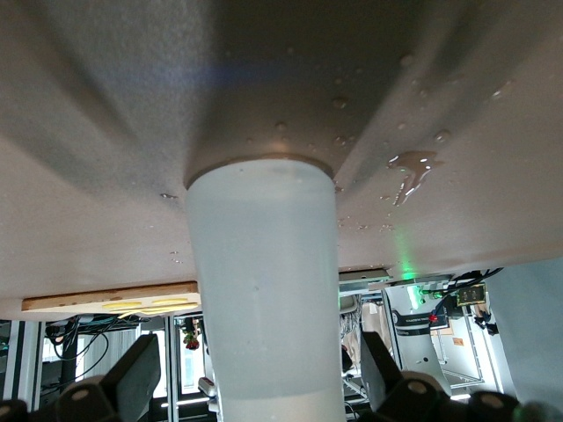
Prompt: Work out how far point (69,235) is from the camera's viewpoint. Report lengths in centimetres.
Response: ~21.1 centimetres

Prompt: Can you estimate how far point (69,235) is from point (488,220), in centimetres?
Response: ~34.3 centimetres

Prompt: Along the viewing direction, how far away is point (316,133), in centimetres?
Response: ~12.5 centimetres

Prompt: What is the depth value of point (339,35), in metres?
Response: ~0.081 metres

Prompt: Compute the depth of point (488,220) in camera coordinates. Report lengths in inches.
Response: ~12.5 inches

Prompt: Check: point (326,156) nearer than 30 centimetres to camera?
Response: Yes

